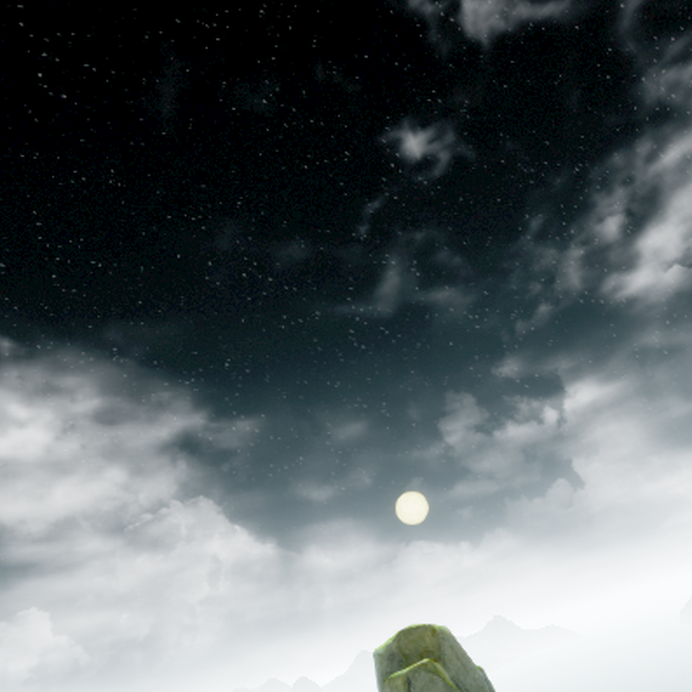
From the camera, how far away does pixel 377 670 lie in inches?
565

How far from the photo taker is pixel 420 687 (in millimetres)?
12412

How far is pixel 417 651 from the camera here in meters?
13.8

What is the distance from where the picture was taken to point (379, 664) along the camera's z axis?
1434 cm
